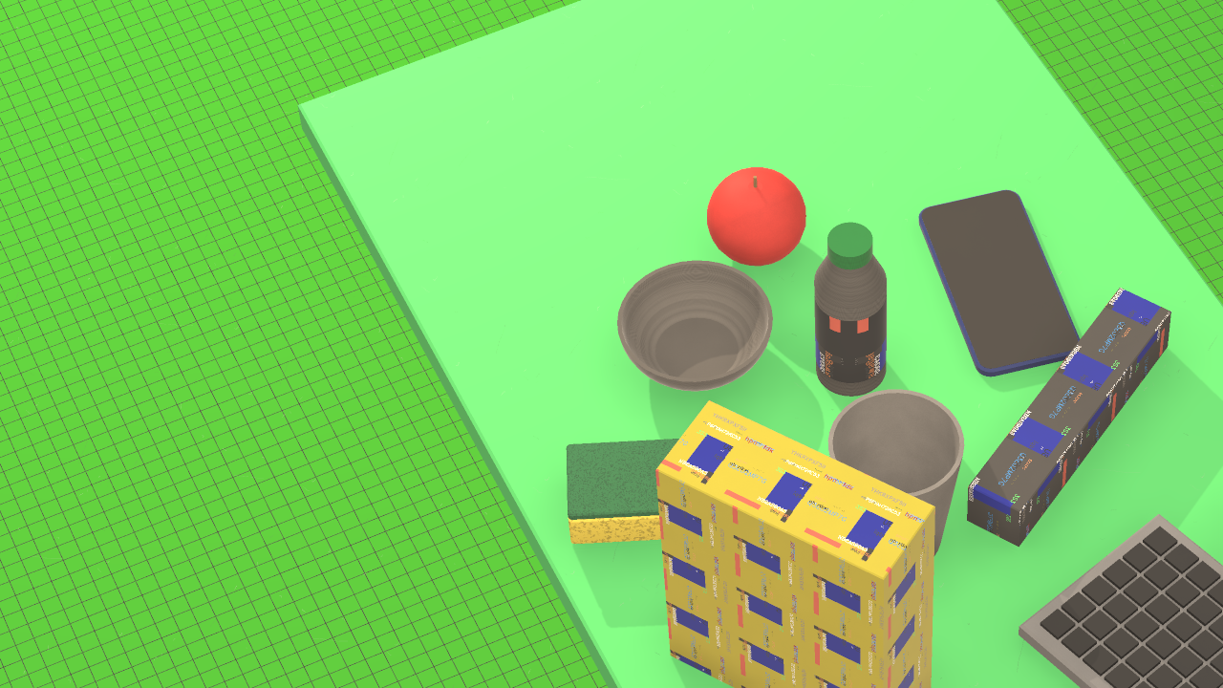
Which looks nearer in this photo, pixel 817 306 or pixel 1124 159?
pixel 817 306

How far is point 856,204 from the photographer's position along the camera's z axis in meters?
2.560

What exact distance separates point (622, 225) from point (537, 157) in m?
0.092

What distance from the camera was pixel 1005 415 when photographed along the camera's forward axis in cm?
243.7

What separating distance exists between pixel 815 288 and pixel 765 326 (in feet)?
0.262

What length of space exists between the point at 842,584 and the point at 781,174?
0.452m

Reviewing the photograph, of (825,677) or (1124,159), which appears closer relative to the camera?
(825,677)

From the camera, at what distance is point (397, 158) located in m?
2.613

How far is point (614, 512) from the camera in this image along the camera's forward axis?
236.3 cm

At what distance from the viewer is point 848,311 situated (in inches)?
93.79

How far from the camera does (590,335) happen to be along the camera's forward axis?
98.44 inches

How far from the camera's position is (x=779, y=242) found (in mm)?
2492

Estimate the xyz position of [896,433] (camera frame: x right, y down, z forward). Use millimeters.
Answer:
(187, 59, 2351)

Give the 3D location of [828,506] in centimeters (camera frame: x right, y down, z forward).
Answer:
(13.0, 9.8, 214.6)

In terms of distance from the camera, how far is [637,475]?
7.808 feet

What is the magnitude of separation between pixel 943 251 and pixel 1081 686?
368mm
